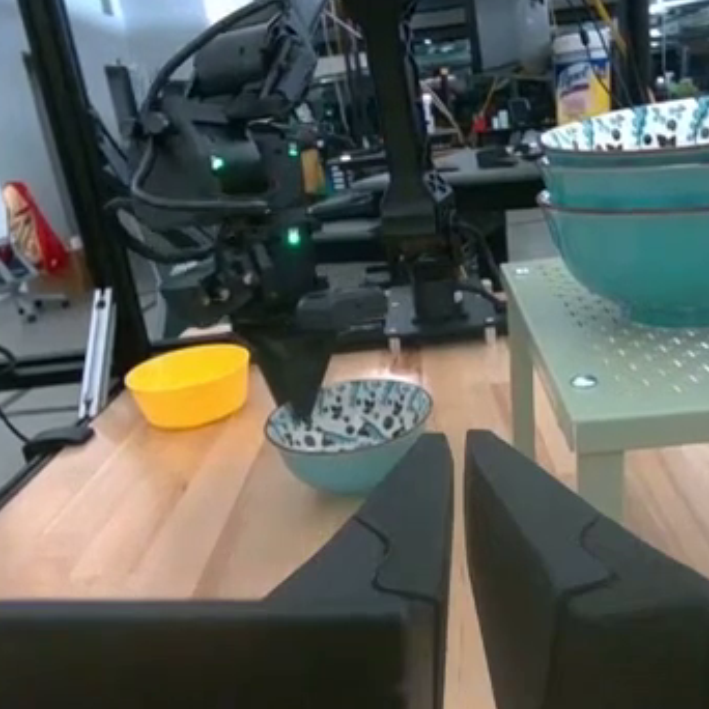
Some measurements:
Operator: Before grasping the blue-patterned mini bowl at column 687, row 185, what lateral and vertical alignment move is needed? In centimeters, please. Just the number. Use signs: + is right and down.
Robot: (8.9, -2.6)
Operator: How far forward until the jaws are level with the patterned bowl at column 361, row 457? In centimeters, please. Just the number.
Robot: 28.0
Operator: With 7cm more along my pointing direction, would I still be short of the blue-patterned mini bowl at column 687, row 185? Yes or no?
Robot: Yes
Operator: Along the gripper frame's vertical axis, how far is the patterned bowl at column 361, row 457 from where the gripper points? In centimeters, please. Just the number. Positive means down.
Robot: 16.3
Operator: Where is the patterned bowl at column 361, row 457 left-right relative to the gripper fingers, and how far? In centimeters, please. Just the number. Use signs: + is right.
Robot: -3.2
